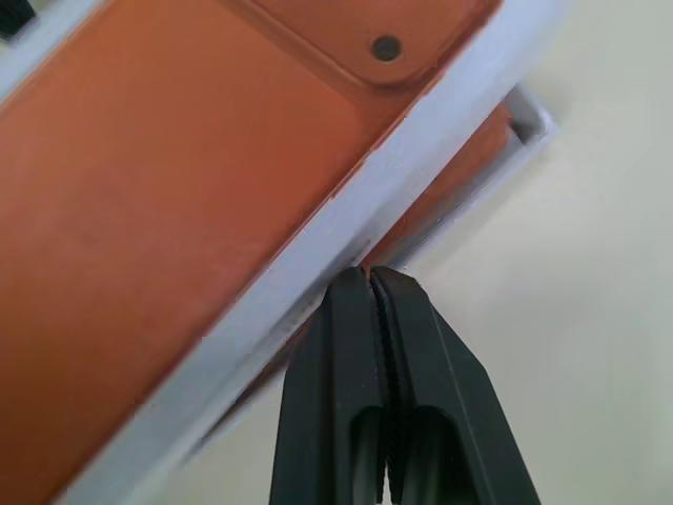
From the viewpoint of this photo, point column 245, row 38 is 9.1 centimeters away.
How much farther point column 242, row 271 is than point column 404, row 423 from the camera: 2.4 centimeters.
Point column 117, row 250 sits 8.6 centimeters from the camera.
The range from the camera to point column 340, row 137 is 8.6 centimeters.
